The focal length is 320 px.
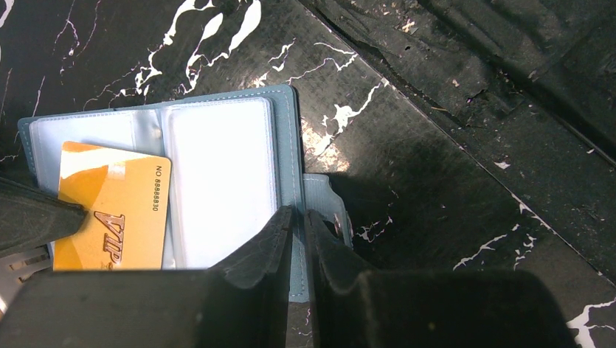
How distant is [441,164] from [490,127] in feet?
0.100

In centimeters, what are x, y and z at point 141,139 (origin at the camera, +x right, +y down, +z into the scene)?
(-8.6, -1.8, 16.3)

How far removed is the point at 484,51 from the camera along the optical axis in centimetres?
13.0

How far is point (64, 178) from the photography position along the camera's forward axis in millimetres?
162

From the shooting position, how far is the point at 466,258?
13.4cm

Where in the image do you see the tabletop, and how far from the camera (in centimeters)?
(438,144), 13.2 centimeters

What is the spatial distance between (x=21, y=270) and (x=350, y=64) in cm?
22.3

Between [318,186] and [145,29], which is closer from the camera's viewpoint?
[318,186]

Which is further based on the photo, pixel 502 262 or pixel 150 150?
pixel 150 150

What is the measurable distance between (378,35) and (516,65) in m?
0.057

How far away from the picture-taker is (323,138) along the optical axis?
0.146 metres

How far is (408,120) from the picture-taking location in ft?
0.441

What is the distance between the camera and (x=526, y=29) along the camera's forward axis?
0.400 ft

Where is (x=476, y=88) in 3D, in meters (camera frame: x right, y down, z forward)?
(0.072, -0.036, 0.136)

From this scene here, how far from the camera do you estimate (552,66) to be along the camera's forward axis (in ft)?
0.397

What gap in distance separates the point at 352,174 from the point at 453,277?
0.111 metres

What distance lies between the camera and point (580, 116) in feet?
0.399
